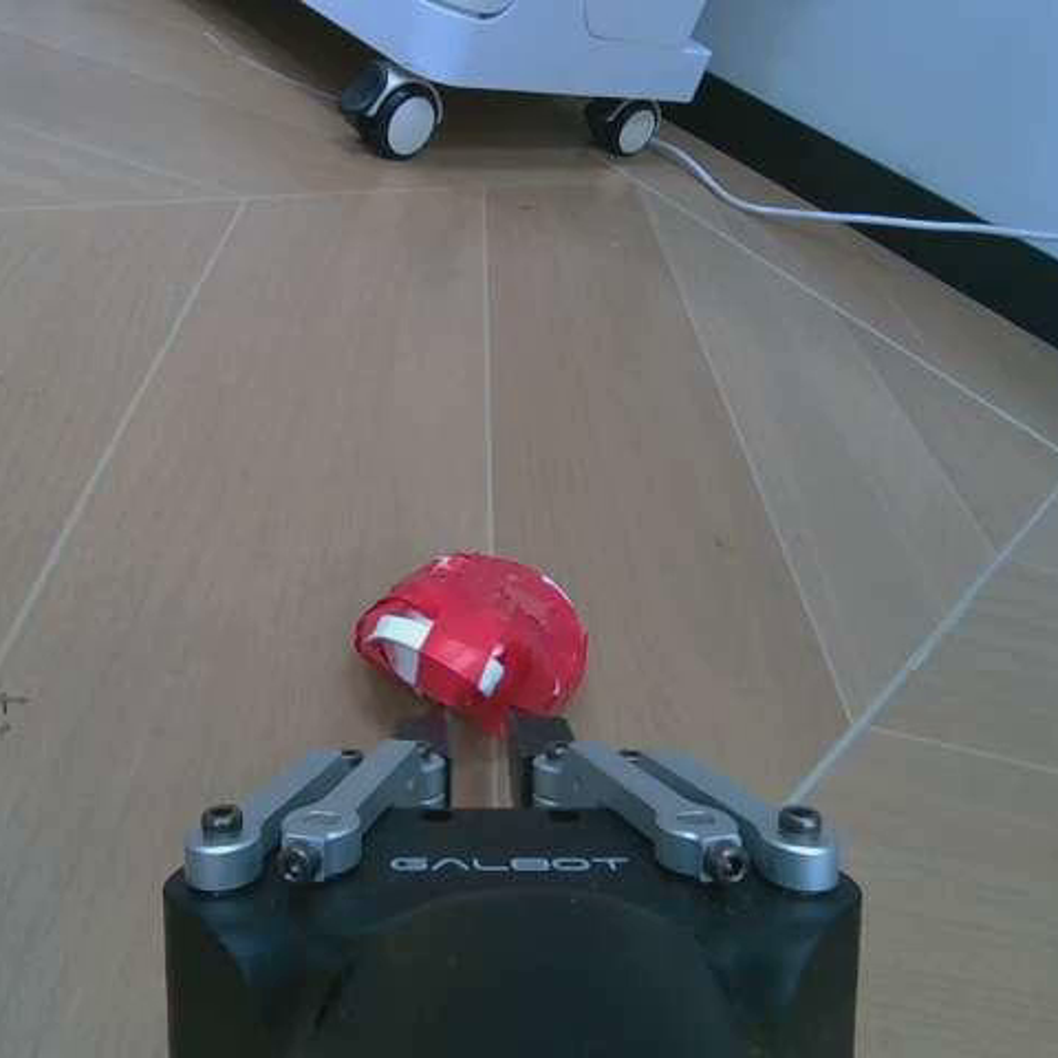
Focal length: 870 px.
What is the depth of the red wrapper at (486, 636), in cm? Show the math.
True span ≈ 6.1 cm
Edge pixels: (395, 585), (576, 687)
Span in the image = sqrt((576 - 395)^2 + (687 - 585)^2) = 208 px
Distance from the camera = focal length * true span / span in the image = 870 * 6.1 / 208 = 25.5 cm
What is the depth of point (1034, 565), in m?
0.45
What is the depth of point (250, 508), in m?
0.30
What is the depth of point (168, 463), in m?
0.31
